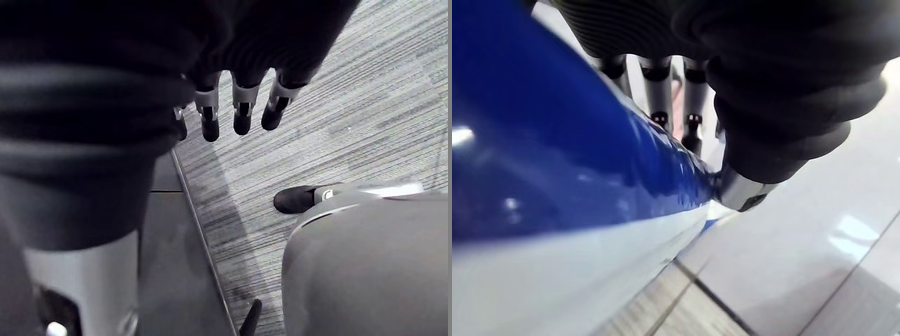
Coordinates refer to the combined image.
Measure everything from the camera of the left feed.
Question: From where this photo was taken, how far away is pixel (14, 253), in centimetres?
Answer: 19.3 cm

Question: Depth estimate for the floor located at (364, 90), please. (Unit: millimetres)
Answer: 564 mm

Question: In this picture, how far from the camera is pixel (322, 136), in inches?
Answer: 23.4 in

